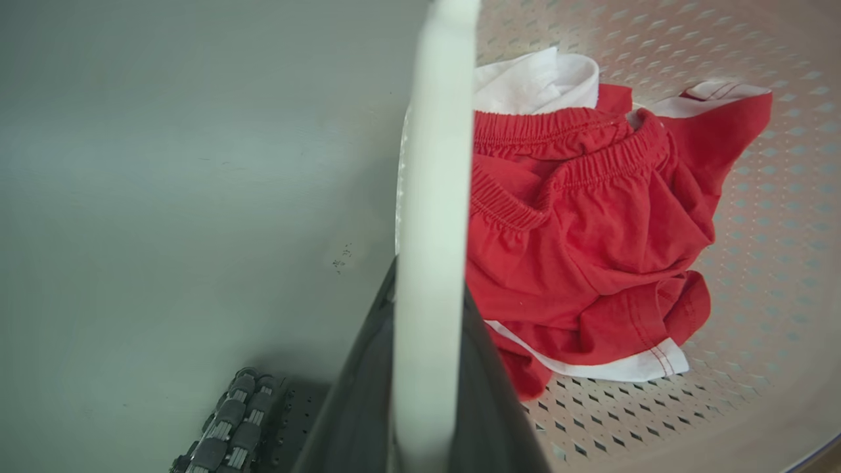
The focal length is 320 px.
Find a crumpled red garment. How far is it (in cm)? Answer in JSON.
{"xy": [591, 243], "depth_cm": 16.8}
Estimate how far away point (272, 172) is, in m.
0.339
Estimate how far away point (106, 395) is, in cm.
33.4
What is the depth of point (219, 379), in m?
0.363
